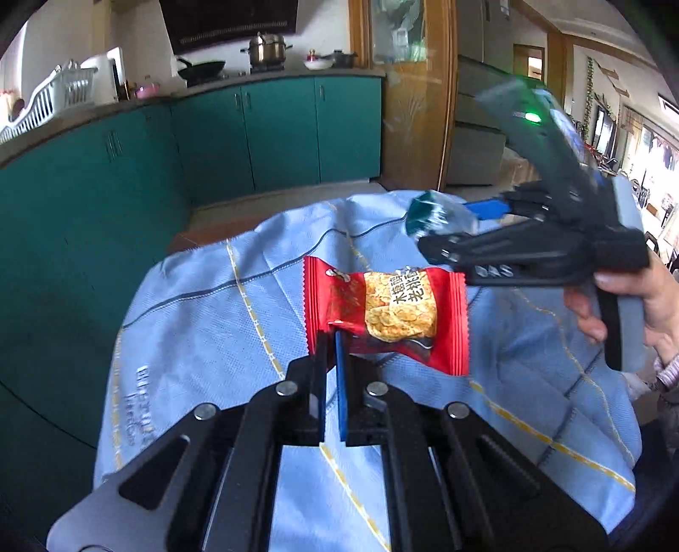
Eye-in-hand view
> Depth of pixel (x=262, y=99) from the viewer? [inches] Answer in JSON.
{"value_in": 48.2}
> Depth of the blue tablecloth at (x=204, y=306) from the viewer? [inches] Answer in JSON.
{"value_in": 9.6}
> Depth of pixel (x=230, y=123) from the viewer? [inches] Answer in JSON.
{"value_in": 49.7}
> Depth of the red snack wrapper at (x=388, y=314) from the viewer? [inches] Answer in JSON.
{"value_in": 4.5}
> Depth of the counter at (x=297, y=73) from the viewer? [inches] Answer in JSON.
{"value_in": 46.0}
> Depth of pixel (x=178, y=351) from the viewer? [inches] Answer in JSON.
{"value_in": 8.0}
